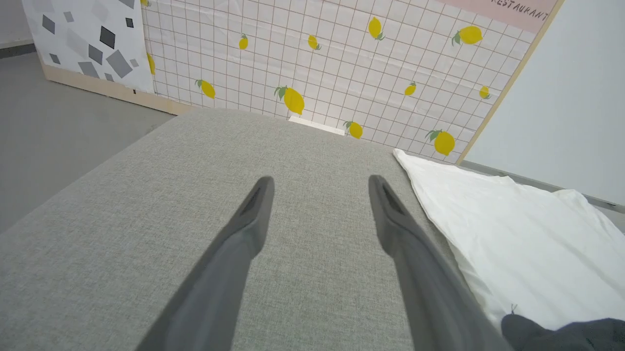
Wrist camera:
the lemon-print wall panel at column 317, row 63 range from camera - 32.8 inches
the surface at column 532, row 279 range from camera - 9.2 inches
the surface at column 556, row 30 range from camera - 31.0 inches
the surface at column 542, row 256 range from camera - 10.4 inches
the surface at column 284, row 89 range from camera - 35.5 inches
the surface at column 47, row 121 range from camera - 34.5 inches
